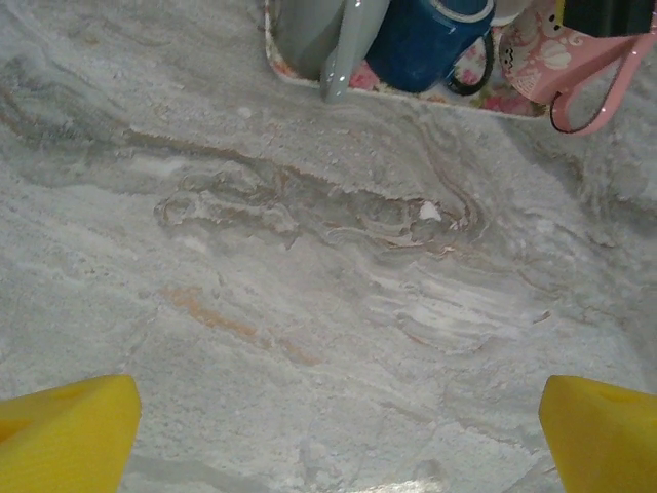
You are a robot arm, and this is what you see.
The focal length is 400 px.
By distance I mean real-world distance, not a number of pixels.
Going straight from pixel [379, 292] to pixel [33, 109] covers 28.4 cm.
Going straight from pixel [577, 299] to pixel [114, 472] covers 42.4 cm.
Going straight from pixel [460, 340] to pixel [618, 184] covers 28.2 cm.
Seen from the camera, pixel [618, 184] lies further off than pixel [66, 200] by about 18.0 cm.
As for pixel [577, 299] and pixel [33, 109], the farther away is pixel [577, 299].
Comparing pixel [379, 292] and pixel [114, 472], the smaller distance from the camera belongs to pixel [114, 472].
